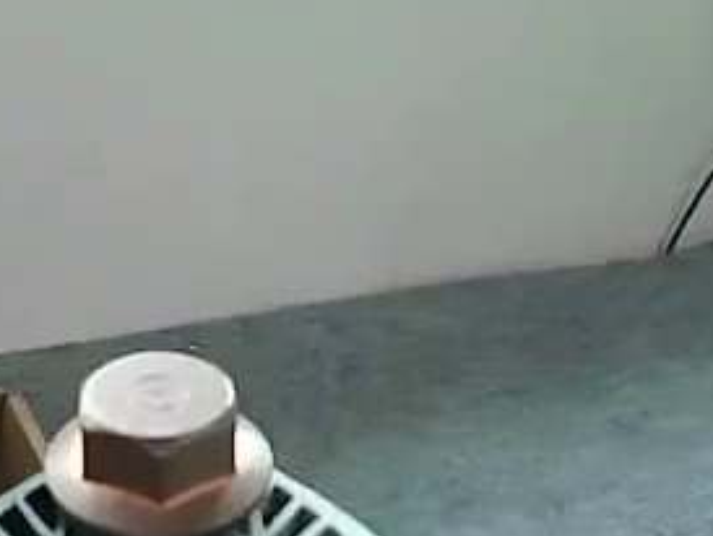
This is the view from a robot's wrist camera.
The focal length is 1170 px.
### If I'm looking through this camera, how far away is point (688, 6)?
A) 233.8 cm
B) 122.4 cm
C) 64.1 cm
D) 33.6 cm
C

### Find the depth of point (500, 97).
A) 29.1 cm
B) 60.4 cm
B

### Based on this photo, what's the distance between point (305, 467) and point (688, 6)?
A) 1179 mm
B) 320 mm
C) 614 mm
B

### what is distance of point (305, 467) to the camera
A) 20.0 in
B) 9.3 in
A

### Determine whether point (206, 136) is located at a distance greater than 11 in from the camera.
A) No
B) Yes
B

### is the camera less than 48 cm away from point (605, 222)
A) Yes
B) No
B

